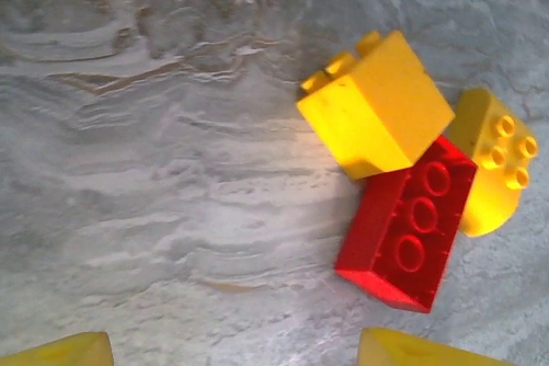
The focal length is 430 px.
Is the yellow brick located at (375, 105) too wide to fit between the fingers when they open to 6 cm?
[a] Yes
[b] No
Answer: b
Pick up or down. In the frame, which way is the red brick located at (408, 219) from the yellow brick located at (375, 105)?
[a] up
[b] down
Answer: b
If the camera stays put, does the red brick located at (408, 219) need to go right or left to end up horizontally centred?
[a] left
[b] right
Answer: a
Holding the camera still, in which sideways direction must the yellow brick located at (375, 105) be moved to be centred in the image?
[a] right
[b] left
Answer: b
